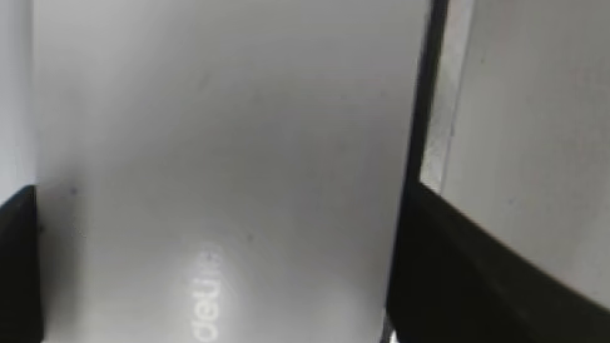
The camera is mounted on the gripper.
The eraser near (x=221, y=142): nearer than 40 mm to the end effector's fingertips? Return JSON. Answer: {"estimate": true}
